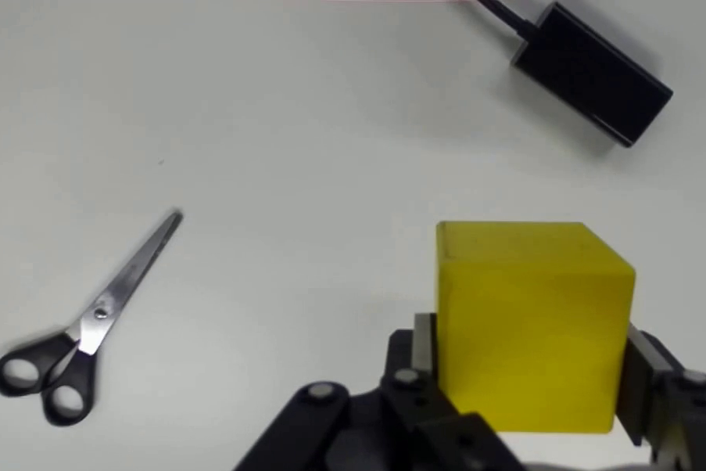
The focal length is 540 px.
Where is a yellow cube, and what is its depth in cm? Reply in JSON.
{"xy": [534, 345], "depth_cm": 14.3}
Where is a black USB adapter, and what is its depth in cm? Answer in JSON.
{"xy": [593, 75], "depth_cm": 21.3}
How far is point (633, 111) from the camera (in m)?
0.217
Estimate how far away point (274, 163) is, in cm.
24.3
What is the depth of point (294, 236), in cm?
25.6
